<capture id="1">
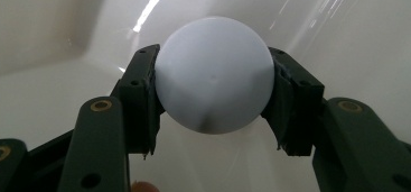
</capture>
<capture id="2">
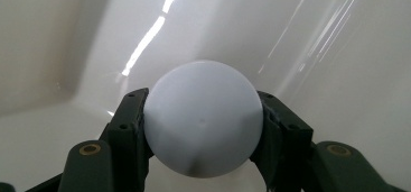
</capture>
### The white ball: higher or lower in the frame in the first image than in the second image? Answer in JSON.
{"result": "higher"}

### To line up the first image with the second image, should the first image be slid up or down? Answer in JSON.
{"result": "down"}

